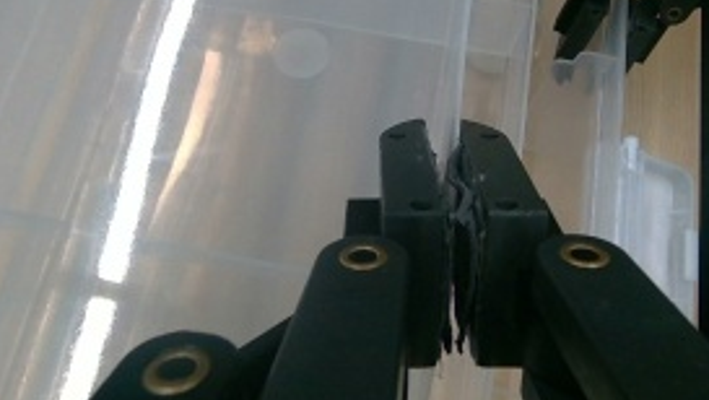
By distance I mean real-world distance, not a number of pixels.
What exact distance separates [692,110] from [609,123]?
14.1cm

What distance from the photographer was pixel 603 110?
195 millimetres

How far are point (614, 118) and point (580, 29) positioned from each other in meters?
0.041

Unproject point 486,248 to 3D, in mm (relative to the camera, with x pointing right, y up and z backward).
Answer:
(20, -7, -84)

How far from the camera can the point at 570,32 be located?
21.0cm

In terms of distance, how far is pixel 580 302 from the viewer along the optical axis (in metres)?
0.067

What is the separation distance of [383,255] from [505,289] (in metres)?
0.022

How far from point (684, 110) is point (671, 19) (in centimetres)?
11.1

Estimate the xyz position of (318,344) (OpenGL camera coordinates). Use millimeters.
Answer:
(-4, -16, -63)

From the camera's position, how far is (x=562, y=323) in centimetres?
6.8

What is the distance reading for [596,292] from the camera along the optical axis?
0.069m

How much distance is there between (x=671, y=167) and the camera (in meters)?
0.214

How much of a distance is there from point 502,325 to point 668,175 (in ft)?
0.546

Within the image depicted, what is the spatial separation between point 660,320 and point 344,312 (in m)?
0.037

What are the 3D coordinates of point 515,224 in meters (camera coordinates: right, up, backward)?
(0.024, -0.004, -0.083)

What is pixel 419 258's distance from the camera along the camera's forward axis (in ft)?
0.284

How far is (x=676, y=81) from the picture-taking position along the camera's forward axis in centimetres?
29.8

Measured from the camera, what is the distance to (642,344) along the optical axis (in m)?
0.059
